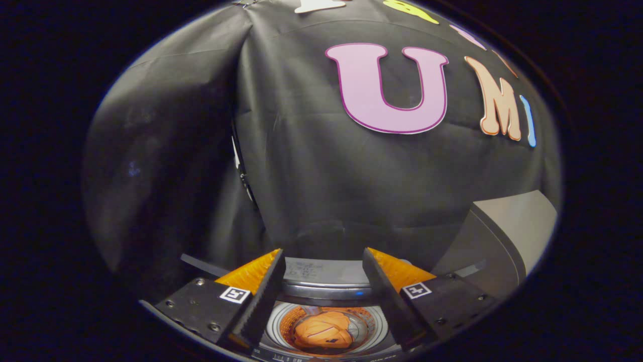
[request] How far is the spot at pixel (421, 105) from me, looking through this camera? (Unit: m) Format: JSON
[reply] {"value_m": 0.216}
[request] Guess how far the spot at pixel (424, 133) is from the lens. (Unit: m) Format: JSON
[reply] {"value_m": 0.243}
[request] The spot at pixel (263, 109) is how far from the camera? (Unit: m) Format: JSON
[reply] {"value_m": 0.252}
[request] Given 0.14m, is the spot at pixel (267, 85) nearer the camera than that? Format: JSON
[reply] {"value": false}
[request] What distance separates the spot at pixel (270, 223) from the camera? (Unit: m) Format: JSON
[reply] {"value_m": 0.345}
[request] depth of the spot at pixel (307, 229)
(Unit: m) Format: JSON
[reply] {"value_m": 0.362}
